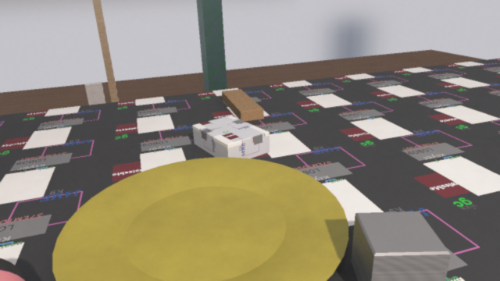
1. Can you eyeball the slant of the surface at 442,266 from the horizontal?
90°
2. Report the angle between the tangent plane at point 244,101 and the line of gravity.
90°
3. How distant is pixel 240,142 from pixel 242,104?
19.5 centimeters
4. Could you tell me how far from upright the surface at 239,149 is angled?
0°
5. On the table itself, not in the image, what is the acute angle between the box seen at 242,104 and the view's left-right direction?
73°
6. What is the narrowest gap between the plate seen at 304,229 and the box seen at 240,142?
0.4 centimeters
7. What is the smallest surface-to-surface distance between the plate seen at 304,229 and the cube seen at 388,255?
0.5 centimeters
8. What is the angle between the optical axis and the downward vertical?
68°
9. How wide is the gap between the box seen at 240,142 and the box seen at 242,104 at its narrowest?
5.3 centimeters
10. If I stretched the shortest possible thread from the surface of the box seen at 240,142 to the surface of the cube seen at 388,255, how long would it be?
21.5 centimeters
